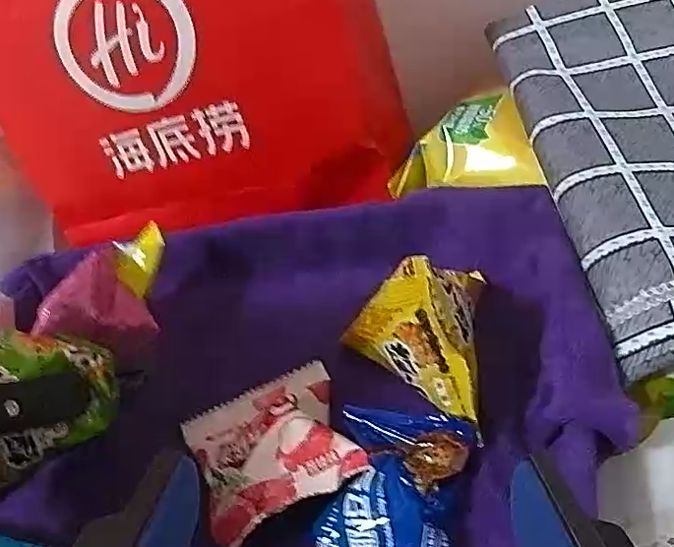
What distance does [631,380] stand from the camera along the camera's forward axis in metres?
0.208

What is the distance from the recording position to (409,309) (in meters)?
0.212

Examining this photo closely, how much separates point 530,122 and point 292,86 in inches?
4.72

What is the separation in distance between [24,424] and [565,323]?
0.668 feet

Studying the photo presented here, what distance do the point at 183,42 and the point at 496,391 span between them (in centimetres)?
22.2

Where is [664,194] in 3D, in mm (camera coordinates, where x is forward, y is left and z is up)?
(235, -142, 36)

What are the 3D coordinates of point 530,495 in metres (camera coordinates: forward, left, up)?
(0.100, -0.035, -0.040)

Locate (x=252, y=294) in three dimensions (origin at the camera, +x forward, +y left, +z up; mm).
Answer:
(335, 47, -12)

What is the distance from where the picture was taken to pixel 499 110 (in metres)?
0.319

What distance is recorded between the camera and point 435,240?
29.8 cm

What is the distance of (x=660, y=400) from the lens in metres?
0.205

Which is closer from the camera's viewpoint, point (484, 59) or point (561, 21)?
point (561, 21)

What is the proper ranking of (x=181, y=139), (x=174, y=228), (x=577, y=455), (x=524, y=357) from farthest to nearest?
(x=174, y=228), (x=181, y=139), (x=524, y=357), (x=577, y=455)

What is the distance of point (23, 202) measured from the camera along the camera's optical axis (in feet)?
1.284

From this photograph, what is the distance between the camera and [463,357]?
0.212 meters

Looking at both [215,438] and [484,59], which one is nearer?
[215,438]

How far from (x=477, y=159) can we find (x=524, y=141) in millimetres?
27

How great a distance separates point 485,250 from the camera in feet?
0.921

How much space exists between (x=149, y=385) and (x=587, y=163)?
240mm

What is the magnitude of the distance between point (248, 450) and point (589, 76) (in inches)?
9.89

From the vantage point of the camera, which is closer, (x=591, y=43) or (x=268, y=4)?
(x=268, y=4)

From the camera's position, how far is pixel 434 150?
1.048 ft

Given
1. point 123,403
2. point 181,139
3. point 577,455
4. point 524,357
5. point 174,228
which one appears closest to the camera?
point 577,455
